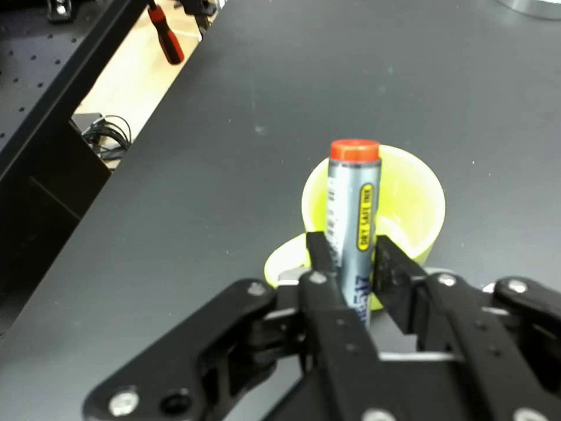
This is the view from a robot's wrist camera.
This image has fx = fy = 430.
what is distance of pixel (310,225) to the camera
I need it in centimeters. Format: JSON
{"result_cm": 26.1}
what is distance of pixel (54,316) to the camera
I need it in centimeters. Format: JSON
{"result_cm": 35.7}
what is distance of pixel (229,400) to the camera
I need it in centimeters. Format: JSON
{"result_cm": 10.7}
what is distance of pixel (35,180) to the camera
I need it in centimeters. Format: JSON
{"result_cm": 47.6}
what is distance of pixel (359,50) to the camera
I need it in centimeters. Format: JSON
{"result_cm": 45.4}
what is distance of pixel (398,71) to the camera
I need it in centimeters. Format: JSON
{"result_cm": 43.4}
